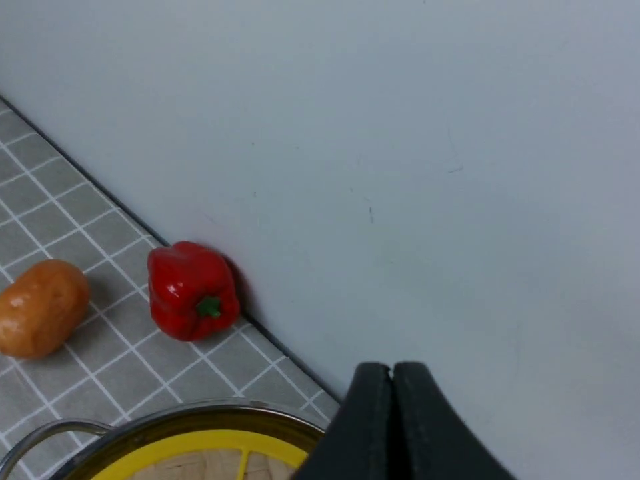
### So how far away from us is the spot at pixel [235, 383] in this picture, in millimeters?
~556 millimeters

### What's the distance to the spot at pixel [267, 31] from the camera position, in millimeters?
~328 millimeters

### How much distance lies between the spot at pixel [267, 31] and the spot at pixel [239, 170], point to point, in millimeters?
~130 millimeters

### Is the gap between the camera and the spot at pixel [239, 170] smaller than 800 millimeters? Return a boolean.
true

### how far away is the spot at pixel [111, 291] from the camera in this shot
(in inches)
~24.2 inches

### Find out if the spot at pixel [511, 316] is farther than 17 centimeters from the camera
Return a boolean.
true

